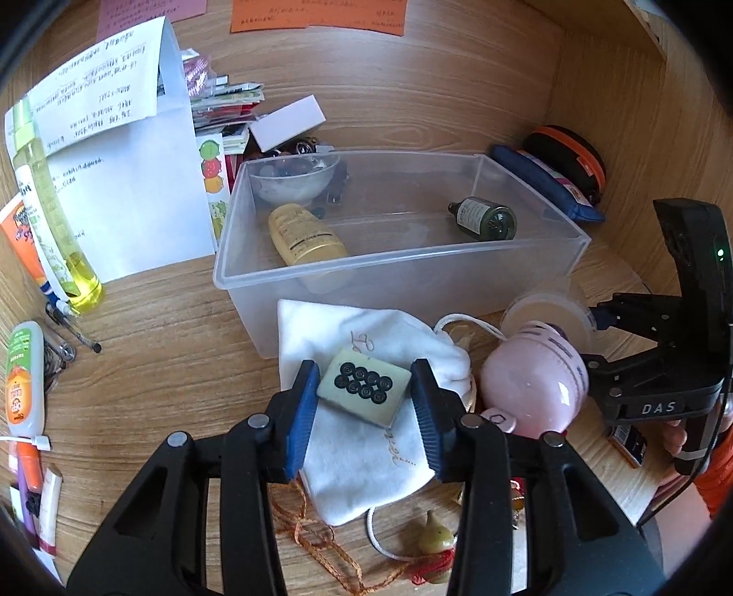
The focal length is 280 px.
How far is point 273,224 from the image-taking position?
0.232 metres

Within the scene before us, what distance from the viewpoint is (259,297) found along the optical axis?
0.127 metres

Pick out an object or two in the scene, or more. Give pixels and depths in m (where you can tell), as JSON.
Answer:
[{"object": "blue pouch", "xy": [545, 188], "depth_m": 0.323}, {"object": "frosted bowl", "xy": [296, 179], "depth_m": 0.243}, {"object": "tall yellow-green bottle", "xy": [51, 206]}, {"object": "white drawstring pouch", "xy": [367, 440], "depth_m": 0.108}, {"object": "pink round jar", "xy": [534, 381], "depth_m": 0.110}, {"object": "clear plastic bin", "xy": [399, 262]}]

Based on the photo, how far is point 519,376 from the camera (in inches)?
4.59

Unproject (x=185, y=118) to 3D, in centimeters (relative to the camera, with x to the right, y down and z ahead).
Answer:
(-13.5, -13.3, 14.5)

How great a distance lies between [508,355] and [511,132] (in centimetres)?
45.8

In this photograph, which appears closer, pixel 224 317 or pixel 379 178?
pixel 224 317

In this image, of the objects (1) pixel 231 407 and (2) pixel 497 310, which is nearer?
(1) pixel 231 407

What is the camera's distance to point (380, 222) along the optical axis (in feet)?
0.938

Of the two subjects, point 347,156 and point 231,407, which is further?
point 347,156

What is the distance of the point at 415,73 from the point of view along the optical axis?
0.284 metres

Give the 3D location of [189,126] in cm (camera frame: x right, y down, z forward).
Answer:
(-13.4, -12.9, 15.3)

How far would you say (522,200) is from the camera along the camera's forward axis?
0.231 m

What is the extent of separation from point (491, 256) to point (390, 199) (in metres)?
0.161

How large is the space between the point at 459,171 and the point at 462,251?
0.610 feet

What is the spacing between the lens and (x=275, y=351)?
0.166 metres

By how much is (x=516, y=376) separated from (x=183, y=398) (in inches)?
7.44

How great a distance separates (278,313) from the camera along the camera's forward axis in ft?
0.427
